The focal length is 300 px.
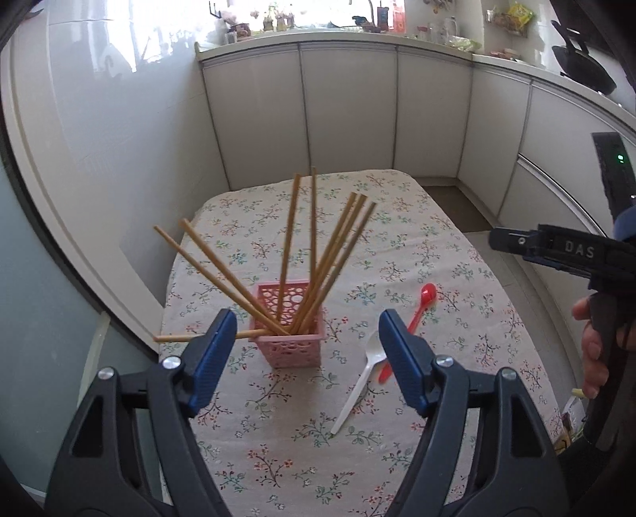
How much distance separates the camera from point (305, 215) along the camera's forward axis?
0.541 m

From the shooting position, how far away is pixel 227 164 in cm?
102.8

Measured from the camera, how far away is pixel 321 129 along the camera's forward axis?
37.12 inches

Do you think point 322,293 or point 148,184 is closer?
point 322,293

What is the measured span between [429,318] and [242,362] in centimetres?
28.2

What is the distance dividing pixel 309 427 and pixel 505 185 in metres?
1.078

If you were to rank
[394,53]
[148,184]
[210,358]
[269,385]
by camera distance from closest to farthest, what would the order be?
[210,358] → [269,385] → [148,184] → [394,53]

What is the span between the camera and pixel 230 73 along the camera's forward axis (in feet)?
2.457

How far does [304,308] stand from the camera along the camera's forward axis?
10.31 inches

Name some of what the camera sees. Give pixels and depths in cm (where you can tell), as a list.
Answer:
- pink perforated holder (292, 330)
- red spoon (421, 308): 34.1 cm
- white plastic spoon (358, 386): 26.3 cm
- floral tablecloth (398, 247): 44.8 cm
- glossy white wall (99, 139)

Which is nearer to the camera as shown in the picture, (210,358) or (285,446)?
(210,358)

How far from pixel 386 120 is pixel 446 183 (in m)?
0.519

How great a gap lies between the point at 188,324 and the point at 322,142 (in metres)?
0.901

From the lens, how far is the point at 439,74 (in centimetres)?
74.4

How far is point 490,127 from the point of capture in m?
0.733

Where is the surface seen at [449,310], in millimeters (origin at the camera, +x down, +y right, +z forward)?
(95, 227, 333)

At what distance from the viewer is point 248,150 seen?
3.251 ft

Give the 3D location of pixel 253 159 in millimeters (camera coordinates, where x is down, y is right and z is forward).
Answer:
(-402, -238, 1023)
